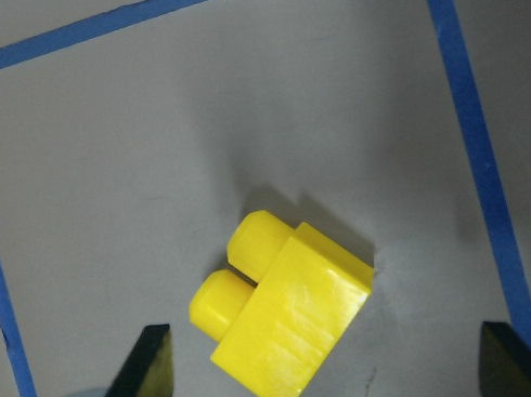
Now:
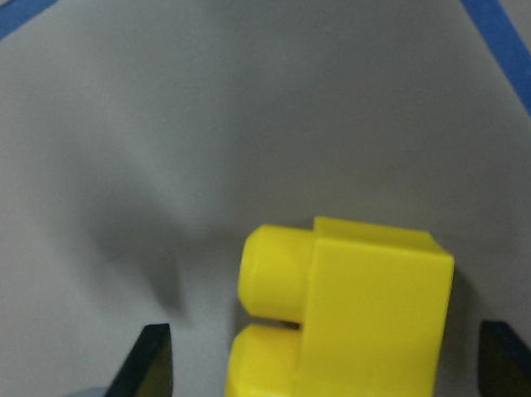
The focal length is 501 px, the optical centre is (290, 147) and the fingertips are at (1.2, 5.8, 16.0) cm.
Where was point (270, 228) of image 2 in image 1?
[267, 214]
